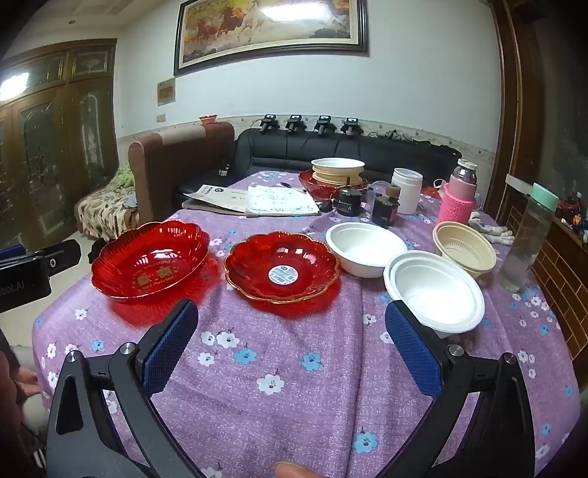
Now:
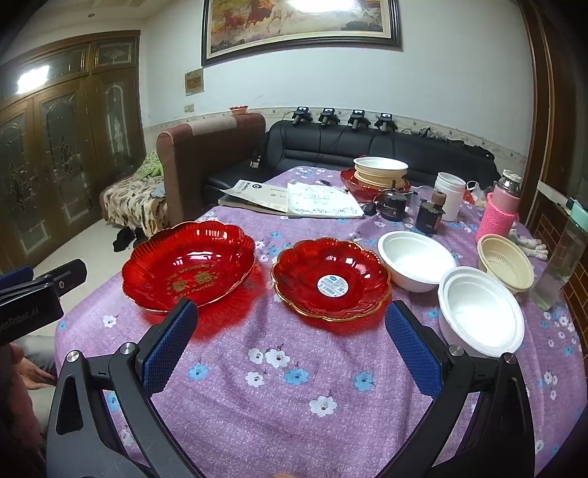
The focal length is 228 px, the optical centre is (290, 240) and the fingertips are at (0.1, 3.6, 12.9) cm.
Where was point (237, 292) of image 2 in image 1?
[193, 283]
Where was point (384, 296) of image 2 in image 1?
[330, 281]
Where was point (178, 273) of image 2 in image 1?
[143, 269]
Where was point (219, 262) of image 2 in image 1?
[179, 258]
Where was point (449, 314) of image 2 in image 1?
[397, 295]
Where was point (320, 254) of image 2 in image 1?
[272, 247]
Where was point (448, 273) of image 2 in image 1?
[396, 256]
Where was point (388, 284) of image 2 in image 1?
[335, 270]
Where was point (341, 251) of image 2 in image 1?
[292, 243]
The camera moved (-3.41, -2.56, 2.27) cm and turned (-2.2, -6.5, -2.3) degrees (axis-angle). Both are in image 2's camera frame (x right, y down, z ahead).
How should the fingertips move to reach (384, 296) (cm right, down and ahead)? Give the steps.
Match in image 1: (330, 281)
Lens distortion: too large to triangulate
Estimated depth ≈ 25.7 cm
Right of the camera ≈ 11.5 cm
Down from the camera ≈ 6.9 cm
Offset = (right, down, depth) − fingertips = (11.5, 6.9, 25.7) − (0.1, 3.6, 12.9) = (11.4, 3.3, 12.8) cm
Is that point where the fingertips would close? no
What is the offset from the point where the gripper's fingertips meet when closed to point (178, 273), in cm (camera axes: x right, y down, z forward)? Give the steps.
Match in image 1: (143, 269)
Lens distortion: large, but it mostly cancels out here
Corrected for the turn = (143, 269) rotated by (2.2, 6.5, 2.3) degrees = (177, 254)
Shift in y = 254 − 273 = -19 px
Pixels from centre = 254 − 240 = 14 px
Depth = (focal length × move down − pixels from centre × move ahead) / shift = (228 × (-2.56) − 14 × 2.27) / (-19) = (-583.68 − 31.78) / (-19) = -615.46 / (-19) = 32.4 cm
Right of the camera ≈ -17.6 cm
Down from the camera ≈ 5.1 cm
Offset = (right, down, depth) − fingertips = (-17.6, 5.1, 32.4) − (0.1, 3.6, 12.9) = (-17.7, 1.5, 19.5) cm
Is that point where the fingertips would close? no
